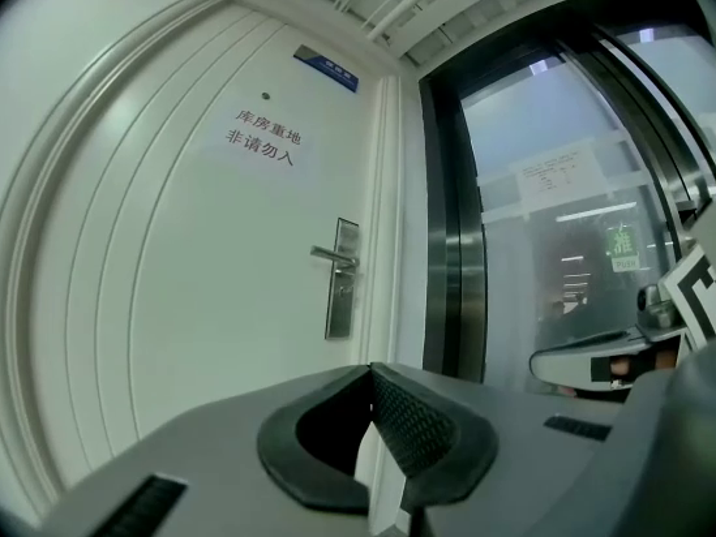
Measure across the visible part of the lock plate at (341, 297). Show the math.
Actual span ~ 33.4 cm
Opposite edges: (336, 338), (348, 220)
Span in pixels = sqrt((348 - 336)**2 + (338 - 220)**2) = 119 px
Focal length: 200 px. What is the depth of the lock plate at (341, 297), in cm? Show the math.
Distance from the camera = focal length * actual span / span in pixels = 200 * 33.4 / 119 = 56.1 cm
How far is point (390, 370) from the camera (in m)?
0.096
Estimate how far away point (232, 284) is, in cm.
36.5
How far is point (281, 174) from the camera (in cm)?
45.2
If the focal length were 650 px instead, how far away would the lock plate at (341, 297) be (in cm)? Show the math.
Distance from the camera = focal length * actual span / span in pixels = 650 * 33.4 / 119 = 182.4 cm
